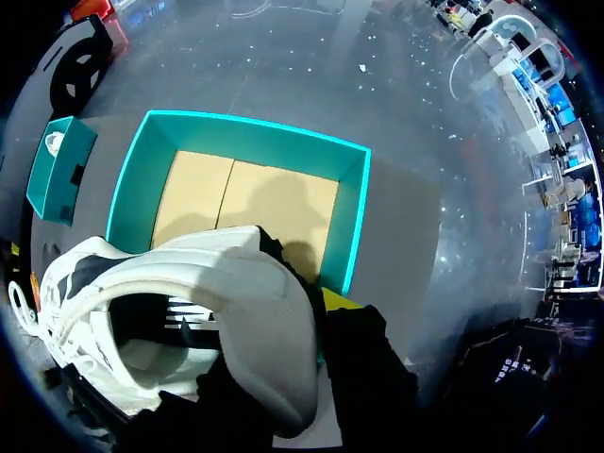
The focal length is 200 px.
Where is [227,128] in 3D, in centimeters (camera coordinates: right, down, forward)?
(-11.7, -13.3, 26.3)

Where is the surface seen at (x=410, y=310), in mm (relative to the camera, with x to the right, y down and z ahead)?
(241, 215, 385)

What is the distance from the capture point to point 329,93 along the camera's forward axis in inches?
16.70

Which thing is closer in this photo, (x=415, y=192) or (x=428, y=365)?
(x=415, y=192)

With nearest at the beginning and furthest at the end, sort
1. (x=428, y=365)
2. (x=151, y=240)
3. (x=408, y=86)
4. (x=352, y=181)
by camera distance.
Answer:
(x=352, y=181)
(x=151, y=240)
(x=408, y=86)
(x=428, y=365)

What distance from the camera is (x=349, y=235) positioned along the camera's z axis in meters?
0.257

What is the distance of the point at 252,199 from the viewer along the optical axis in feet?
1.194

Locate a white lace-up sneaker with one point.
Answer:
(189, 310)

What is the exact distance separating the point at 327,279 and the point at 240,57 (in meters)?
0.603

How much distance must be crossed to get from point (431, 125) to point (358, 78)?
253 millimetres

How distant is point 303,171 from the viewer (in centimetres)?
36.9

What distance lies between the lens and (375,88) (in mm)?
447

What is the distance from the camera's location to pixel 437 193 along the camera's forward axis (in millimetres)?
433

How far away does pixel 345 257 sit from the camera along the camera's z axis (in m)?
0.251

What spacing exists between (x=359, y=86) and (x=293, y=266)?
477 mm

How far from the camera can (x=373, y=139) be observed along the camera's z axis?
423mm

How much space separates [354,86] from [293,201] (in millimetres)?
357

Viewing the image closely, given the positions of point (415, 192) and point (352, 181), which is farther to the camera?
point (415, 192)
